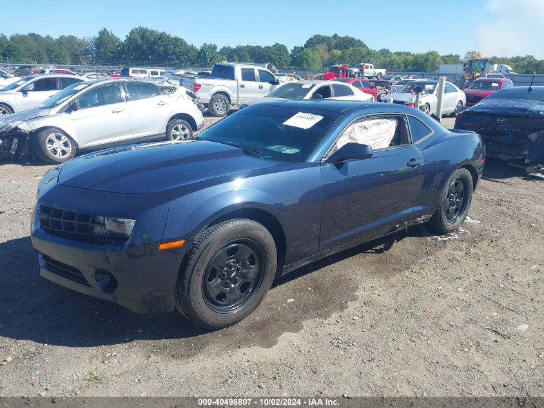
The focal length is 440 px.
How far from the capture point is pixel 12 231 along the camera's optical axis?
16.2 ft

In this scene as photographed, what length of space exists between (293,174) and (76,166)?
174cm

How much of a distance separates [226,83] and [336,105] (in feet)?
42.9

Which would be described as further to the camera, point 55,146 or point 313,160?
point 55,146

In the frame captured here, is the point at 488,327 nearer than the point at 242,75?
Yes

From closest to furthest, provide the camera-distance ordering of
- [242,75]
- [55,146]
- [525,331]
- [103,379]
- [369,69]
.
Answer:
[103,379], [525,331], [55,146], [242,75], [369,69]

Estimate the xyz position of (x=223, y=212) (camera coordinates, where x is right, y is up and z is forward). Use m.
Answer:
(-0.33, -0.06, 2.97)

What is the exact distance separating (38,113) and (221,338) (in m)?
7.36

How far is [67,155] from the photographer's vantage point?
8708 millimetres

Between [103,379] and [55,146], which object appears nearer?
[103,379]

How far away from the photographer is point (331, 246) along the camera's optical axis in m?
3.81

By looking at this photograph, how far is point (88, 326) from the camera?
10.4 feet

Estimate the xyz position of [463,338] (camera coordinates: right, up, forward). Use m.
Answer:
(1.40, -0.98, 3.21)

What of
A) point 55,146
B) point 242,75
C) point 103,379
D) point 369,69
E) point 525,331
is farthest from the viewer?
point 369,69

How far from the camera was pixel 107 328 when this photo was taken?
3.17m

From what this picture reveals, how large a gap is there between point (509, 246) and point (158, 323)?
13.0ft

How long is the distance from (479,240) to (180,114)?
281 inches

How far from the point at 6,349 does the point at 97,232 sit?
1.00m

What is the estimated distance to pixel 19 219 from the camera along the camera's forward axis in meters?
5.36

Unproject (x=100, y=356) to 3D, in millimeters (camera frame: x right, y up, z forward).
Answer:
(-1121, -997, 2866)

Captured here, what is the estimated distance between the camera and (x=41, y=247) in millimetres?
3085

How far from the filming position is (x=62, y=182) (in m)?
3.24

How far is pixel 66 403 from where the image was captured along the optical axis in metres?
2.46
